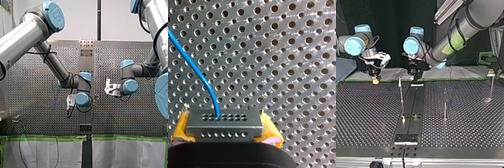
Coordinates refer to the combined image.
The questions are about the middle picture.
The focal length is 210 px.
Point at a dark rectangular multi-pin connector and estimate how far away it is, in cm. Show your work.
Position in the image: (225, 121)
Edge pixels: (187, 124), (262, 124)
Size in pixels = 262 − 187 = 75 px
Real size ≈ 4.0 cm
Distance = focal length × real size ÷ size in pixels = 210 × 4.0 ÷ 75 = 11.2 cm
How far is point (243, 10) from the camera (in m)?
0.261
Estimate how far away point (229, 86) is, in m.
0.305
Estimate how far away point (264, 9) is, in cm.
25.4
